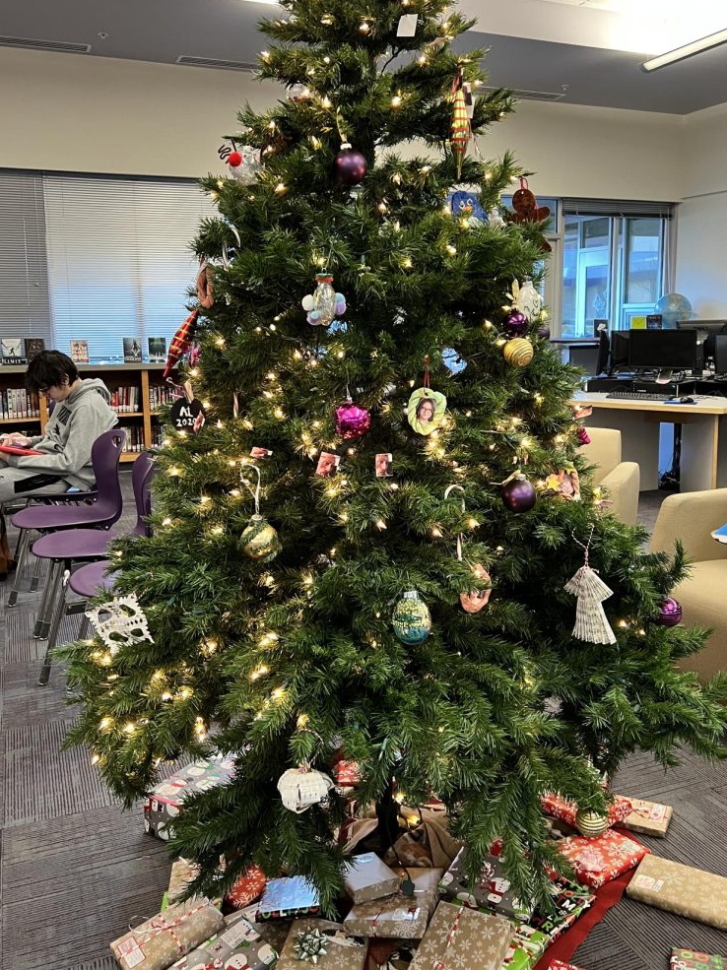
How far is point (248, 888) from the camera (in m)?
1.830
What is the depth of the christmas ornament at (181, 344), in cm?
187.1
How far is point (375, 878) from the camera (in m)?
1.722
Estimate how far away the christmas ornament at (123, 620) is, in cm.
153.3
